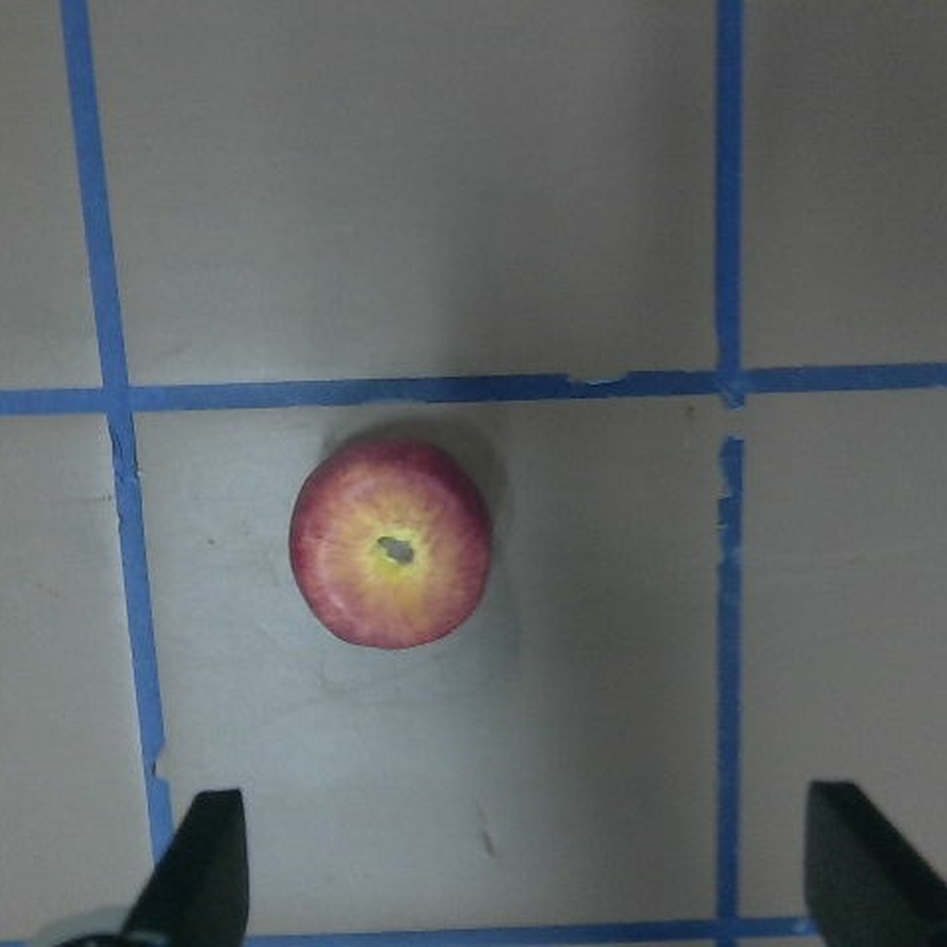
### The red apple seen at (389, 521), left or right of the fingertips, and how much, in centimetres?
left by 3.4 centimetres

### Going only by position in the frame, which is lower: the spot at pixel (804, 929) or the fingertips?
the spot at pixel (804, 929)

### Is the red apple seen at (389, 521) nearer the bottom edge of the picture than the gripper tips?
no

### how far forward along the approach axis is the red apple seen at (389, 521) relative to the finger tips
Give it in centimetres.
15.2 centimetres

